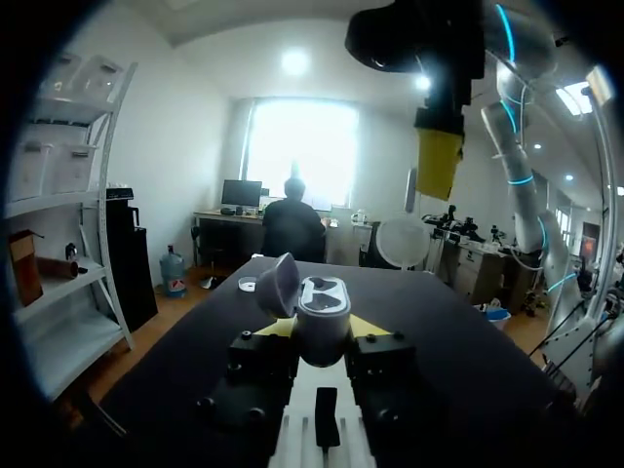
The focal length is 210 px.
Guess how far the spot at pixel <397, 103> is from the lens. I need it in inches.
About 93.3 inches from the camera.

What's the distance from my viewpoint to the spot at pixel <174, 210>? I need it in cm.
The depth is 186.2 centimeters.

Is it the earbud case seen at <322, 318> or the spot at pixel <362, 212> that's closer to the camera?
The closer one is the earbud case seen at <322, 318>.

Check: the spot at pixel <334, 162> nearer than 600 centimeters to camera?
yes

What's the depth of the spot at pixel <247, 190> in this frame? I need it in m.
Close to 2.537 meters.

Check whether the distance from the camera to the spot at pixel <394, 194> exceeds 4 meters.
no

